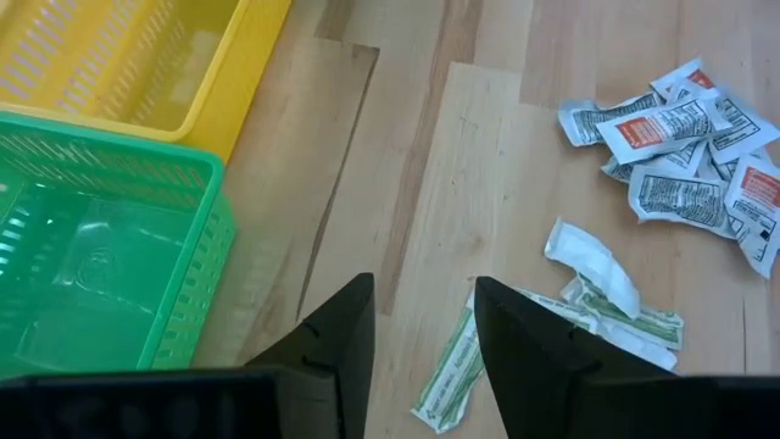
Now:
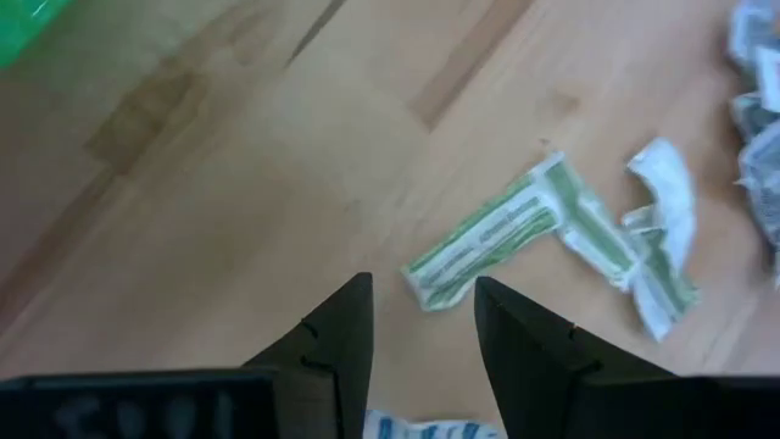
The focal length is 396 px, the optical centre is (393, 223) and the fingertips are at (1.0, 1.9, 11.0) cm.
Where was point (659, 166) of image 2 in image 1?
[569, 245]
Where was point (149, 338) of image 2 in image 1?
out of view
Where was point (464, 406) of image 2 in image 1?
out of view
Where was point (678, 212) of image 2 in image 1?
[603, 270]
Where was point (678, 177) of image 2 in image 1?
[588, 245]
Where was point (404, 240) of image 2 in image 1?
[405, 390]
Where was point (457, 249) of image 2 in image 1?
[443, 379]
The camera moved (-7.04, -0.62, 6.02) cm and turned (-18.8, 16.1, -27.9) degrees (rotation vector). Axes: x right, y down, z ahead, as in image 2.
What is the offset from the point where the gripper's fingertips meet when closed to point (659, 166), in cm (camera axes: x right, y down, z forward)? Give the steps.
Match in image 1: (569, 245)
Lens distortion: small
Without the rotation = (569, 245) rotated by (18.8, -16.1, 27.9) degrees = (454, 170)
Shift in x = 454 - 659 = -205 px
Pixels from centre = 454 - 393 = 61 px
Depth = (focal length · move right - pixels from centre · move ahead) / shift = (396 · (-7.04) - 61 · 6.02) / (-205) = (-2787.84 - 367.22) / (-205) = -3155.06 / (-205) = 15.4 cm
Right of the camera ≈ 10.5 cm
Down from the camera ≈ -2.2 cm
Offset = (right, down, depth) - fingertips = (10.5, -2.2, 15.4) - (1.0, 1.9, 11.0) = (9.5, -4.1, 4.4) cm
Between the fingers? no
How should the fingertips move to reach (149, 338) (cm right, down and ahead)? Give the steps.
Match in image 1: out of view, so can't triangulate
Depth ≈ 10.1 cm
Right of the camera = (x - centre x) · depth / focal length = (149 - 393) · 10.1 / 396 = -6.2 cm
Down from the camera = (y - centre y) · depth / focal length = (338 - 223) · 10.1 / 396 = 2.9 cm
Offset = (right, down, depth) - fingertips = (-6.2, 2.9, 10.1) - (1.0, 1.9, 11.0) = (-7.2, 1.0, -0.9) cm
Between the fingers? no
